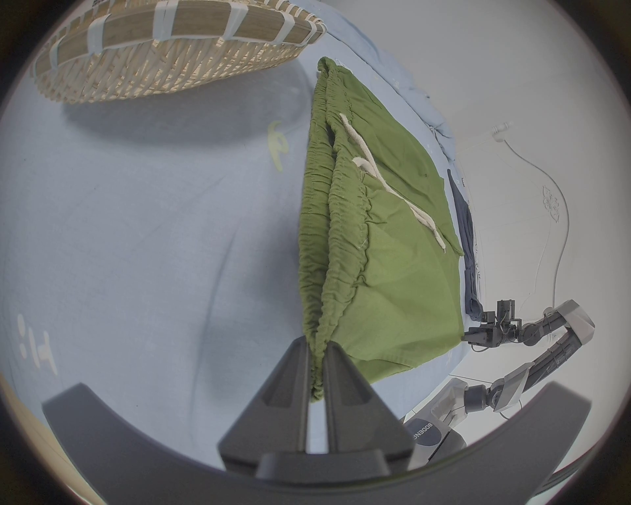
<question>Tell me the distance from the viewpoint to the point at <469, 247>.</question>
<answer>58.7 cm.</answer>
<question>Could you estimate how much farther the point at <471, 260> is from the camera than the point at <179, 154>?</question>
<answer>47.5 cm.</answer>
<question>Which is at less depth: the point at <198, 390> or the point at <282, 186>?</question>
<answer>The point at <198, 390>.</answer>
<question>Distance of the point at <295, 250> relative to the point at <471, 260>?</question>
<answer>80.3 cm.</answer>
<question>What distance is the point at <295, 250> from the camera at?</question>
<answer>12.2 cm.</answer>
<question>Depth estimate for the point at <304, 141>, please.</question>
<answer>14.2 cm.</answer>
